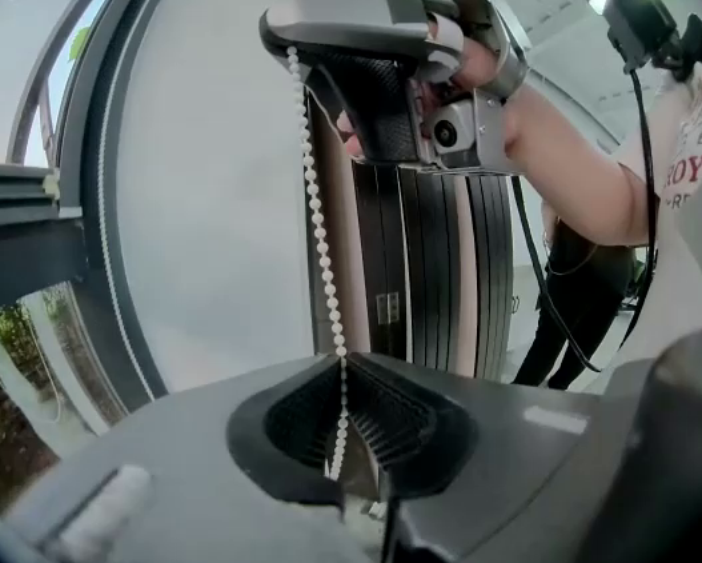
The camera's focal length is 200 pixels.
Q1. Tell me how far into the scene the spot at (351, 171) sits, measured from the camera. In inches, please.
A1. Roughly 9.4 in.

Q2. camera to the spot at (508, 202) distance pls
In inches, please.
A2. I'd say 16.0 in.

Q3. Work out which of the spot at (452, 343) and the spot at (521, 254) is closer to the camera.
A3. The spot at (452, 343) sits closer.

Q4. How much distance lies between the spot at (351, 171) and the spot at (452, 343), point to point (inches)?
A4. It comes to 18.8 in.

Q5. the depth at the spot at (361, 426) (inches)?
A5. Estimated at 3.9 in.

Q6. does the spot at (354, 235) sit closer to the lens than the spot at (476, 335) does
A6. yes

